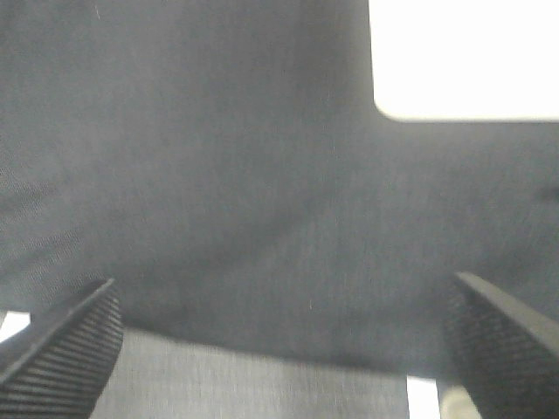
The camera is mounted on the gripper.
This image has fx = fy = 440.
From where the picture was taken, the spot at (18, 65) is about 51.2 cm away.
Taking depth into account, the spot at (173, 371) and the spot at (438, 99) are 34.9 cm apart.
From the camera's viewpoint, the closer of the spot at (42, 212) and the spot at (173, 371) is the spot at (173, 371).
